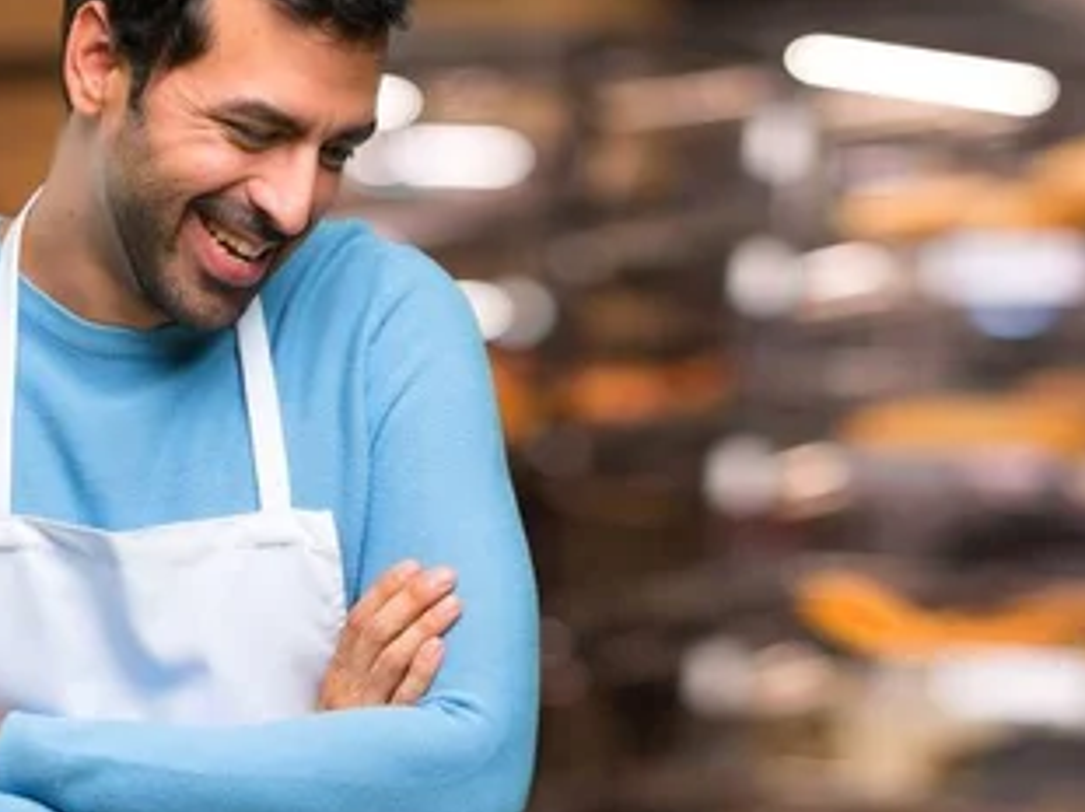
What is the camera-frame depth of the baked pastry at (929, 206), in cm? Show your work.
Edge pixels: (835, 211), (1016, 204)
Physical size across the line of sight ~ 34.8 cm
Apparent size = sqrt((1016 - 835)**2 + (211 - 204)**2) = 181 px
Focal length ~ 2450 px
Depth = focal length * physical size / apparent size = 2450 * 34.8 / 181 = 471.0 cm
